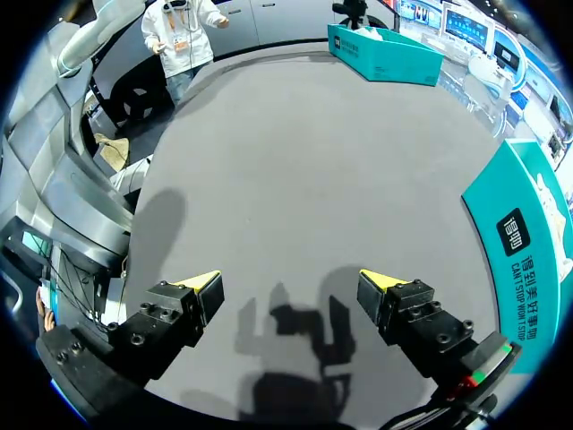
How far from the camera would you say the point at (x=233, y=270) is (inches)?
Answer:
Somewhere near 9 inches.
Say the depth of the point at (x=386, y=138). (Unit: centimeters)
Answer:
Close to 31 centimeters.
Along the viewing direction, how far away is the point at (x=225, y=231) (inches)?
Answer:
Close to 10 inches.
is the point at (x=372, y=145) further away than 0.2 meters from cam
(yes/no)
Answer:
yes
